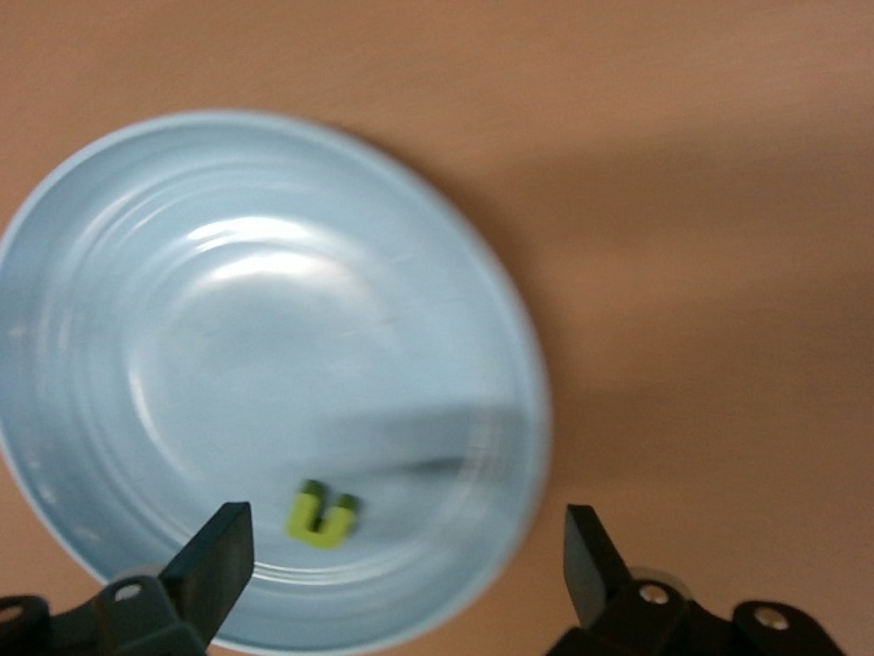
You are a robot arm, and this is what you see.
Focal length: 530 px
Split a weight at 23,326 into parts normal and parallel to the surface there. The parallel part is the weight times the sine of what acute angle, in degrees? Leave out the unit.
53
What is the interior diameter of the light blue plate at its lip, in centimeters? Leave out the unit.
18.9
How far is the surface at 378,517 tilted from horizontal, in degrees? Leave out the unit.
3
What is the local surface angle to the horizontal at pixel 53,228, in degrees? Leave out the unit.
59
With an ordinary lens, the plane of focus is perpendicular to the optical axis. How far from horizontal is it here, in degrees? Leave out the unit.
17
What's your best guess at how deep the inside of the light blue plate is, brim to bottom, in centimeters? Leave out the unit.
2.2
